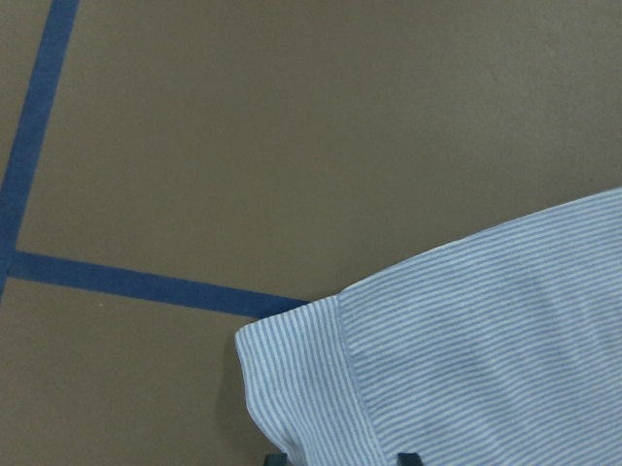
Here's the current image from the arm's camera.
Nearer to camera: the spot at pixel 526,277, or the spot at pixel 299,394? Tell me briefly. The spot at pixel 299,394 is closer to the camera.
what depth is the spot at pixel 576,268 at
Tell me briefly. The depth is 19.9 centimeters.
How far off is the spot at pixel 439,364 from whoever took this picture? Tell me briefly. 18.3 centimeters from the camera.
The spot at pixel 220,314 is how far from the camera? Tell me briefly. The camera is 17.6 centimeters from the spot at pixel 220,314.
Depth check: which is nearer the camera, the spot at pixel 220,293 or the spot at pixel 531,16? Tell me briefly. Should be the spot at pixel 220,293.
